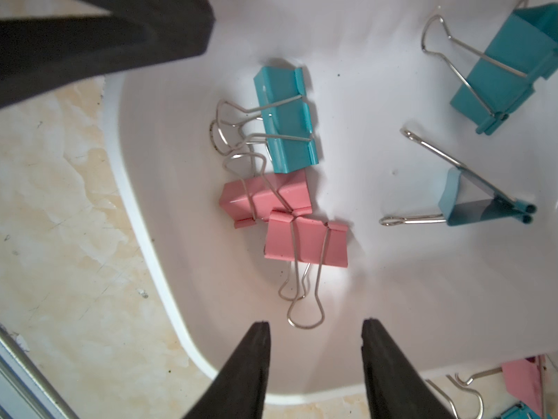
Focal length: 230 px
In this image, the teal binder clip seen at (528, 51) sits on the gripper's right.
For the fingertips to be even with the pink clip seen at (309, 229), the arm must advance 6.3 centimetres.
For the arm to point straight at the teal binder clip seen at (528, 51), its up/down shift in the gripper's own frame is 9.9 centimetres up.
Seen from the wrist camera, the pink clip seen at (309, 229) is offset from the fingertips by 0.3 centimetres to the left.
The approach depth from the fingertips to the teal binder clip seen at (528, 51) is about 5.5 centimetres.
